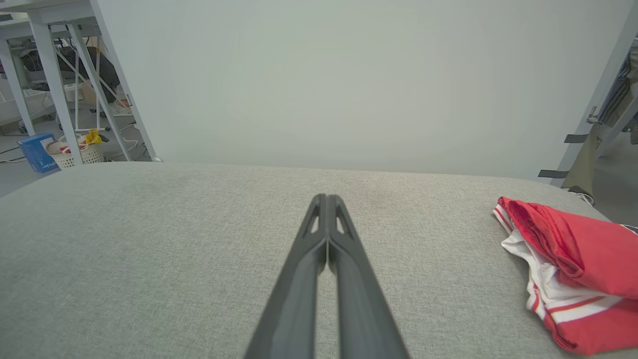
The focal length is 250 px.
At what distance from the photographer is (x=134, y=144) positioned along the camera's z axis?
169.4 cm

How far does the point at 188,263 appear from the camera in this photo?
26.9 cm

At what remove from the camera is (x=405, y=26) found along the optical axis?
1.624ft

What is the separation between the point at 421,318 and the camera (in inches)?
8.24

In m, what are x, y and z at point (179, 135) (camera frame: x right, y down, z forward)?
(-0.437, -0.132, 0.772)

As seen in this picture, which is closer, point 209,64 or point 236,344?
point 236,344

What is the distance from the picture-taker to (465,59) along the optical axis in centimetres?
50.0

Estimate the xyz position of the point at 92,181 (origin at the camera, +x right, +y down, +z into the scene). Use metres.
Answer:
(-0.426, 0.008, 0.453)

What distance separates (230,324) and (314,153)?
1.707ft

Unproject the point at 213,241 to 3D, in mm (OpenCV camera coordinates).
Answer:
(-126, 77, 297)

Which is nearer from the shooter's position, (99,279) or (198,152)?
(99,279)

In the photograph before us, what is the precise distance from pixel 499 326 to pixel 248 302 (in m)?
0.220

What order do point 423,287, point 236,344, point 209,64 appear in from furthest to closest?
point 209,64
point 423,287
point 236,344

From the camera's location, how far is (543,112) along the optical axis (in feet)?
1.690

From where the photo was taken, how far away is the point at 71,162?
130.0cm

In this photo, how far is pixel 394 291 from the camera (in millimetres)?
232

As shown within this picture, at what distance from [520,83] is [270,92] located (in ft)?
1.838

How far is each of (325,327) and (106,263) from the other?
0.259m

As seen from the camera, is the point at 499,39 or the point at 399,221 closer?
the point at 399,221

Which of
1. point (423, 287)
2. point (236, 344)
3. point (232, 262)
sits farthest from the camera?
point (232, 262)

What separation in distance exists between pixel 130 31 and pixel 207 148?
0.362 metres

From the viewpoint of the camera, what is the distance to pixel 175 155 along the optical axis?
0.820m

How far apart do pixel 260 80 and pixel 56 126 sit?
105.22 inches
